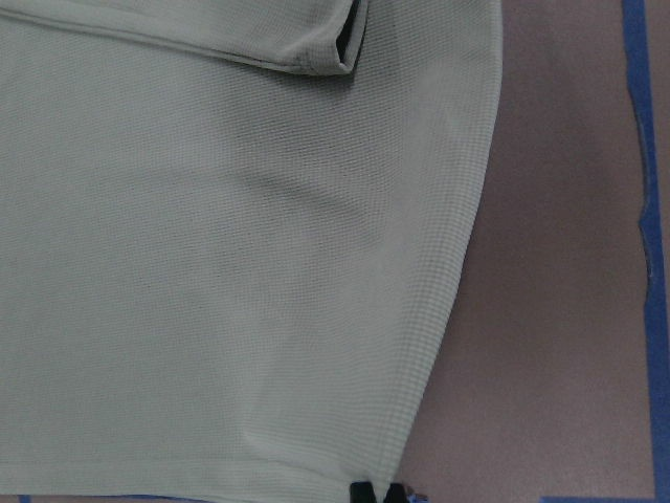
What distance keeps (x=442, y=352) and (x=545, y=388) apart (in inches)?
2.10

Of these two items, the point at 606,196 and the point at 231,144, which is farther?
the point at 231,144

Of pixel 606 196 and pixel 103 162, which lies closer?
pixel 606 196

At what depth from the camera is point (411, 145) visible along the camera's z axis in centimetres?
24.8

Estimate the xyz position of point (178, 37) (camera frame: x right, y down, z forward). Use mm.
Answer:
(-89, -120, 273)

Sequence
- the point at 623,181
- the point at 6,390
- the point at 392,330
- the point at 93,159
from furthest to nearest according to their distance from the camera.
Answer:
the point at 6,390 → the point at 93,159 → the point at 623,181 → the point at 392,330

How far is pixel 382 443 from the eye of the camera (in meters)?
0.17

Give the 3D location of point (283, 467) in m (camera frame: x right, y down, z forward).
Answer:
(-0.029, 0.118, 0.263)

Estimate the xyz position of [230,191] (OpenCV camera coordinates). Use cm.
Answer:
(-5.9, -3.3, 27.3)

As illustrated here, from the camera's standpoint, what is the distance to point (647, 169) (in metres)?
0.23

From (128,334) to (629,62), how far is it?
305 mm

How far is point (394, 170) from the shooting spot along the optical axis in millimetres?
253

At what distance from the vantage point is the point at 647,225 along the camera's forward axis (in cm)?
22.8

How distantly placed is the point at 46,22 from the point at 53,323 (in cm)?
18.5

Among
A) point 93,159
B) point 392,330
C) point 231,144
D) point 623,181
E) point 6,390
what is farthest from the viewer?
point 6,390

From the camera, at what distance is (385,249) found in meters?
0.25

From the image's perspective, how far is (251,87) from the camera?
0.27m

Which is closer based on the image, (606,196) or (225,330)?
(606,196)

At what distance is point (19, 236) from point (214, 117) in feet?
0.50

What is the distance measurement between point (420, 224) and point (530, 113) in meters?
0.08

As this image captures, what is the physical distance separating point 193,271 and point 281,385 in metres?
0.08

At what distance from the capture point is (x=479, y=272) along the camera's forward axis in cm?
24.7

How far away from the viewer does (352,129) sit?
258 millimetres
